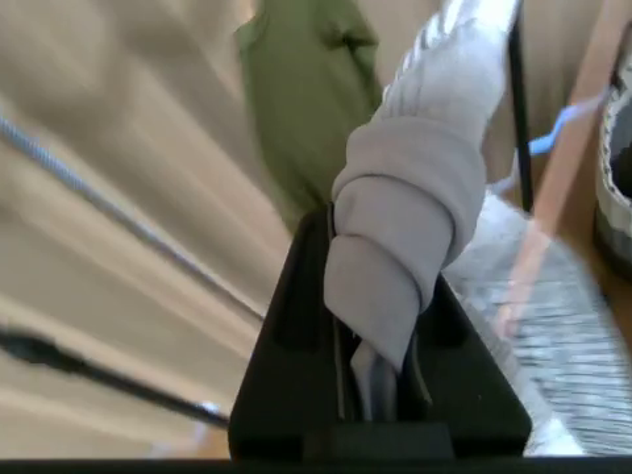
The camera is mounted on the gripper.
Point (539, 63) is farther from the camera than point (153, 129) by 24.6 cm.
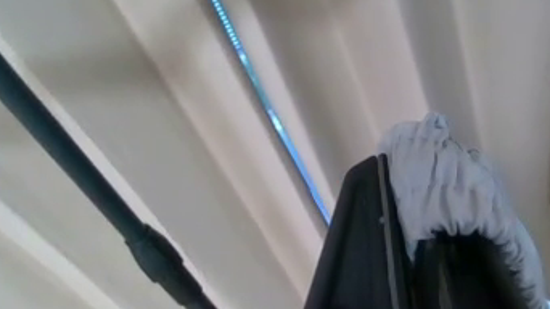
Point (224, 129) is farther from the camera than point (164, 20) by 11.0 cm.
